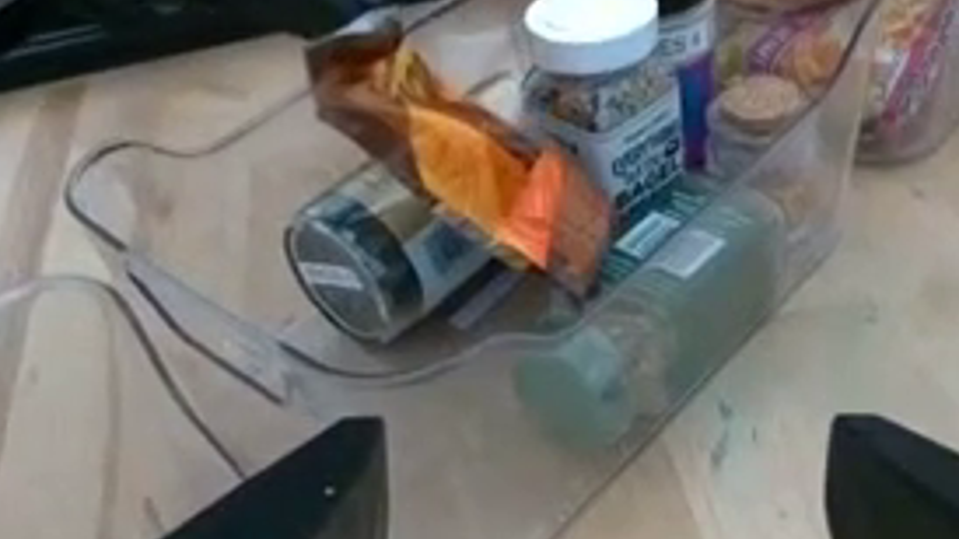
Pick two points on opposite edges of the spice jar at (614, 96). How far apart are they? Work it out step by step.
Real size ≈ 5.1 cm
Edges: (528, 111), (673, 87)
Size in pixels = √((673 − 528)² + (111 − 87)²) = 147 px
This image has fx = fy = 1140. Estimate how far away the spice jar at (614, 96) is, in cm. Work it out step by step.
Depth = focal length × real size / size in pixels = 1140 × 5.1 / 147 = 39.6 cm
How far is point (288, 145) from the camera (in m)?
0.550
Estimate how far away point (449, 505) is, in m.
0.367
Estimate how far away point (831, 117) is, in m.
0.417
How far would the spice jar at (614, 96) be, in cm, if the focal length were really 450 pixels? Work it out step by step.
Depth = focal length × real size / size in pixels = 450 × 5.1 / 147 = 15.6 cm
